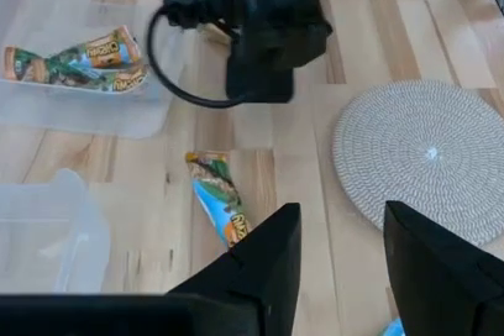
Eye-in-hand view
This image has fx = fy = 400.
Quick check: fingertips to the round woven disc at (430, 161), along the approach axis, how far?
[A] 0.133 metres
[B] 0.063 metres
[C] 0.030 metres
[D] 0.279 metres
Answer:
D
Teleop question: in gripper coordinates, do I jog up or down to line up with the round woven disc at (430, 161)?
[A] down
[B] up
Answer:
A
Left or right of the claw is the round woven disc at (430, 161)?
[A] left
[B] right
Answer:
B
